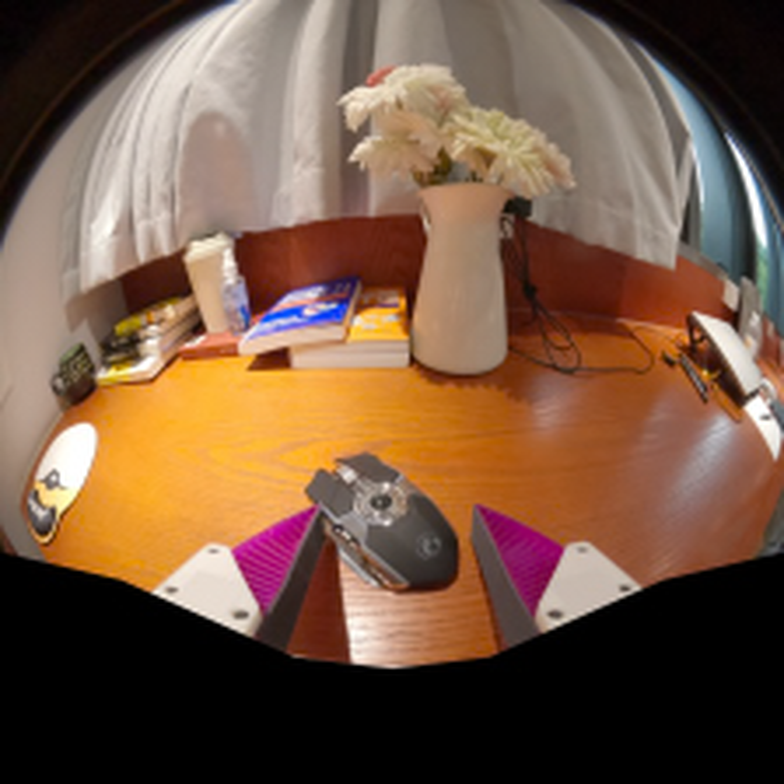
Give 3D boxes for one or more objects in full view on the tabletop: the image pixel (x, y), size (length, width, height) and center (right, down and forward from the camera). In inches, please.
1. black computer mouse: [383, 526]; [4.2, 2.4, 1.4]; [-0.2, 3.5, 7.2] in

